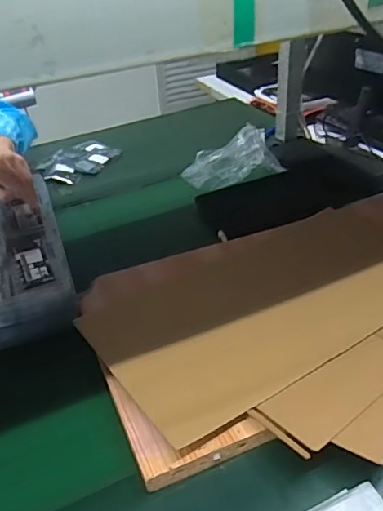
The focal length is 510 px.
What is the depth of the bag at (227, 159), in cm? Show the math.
Endpoints: (181, 177), (265, 133)
Physical size ≈ 20.6 cm
Size in the image = √((265 − 181)² + (177 − 133)²) = 95 px
Depth = focal length × physical size / size in the image = 510 × 20.6 / 95 = 110.6 cm
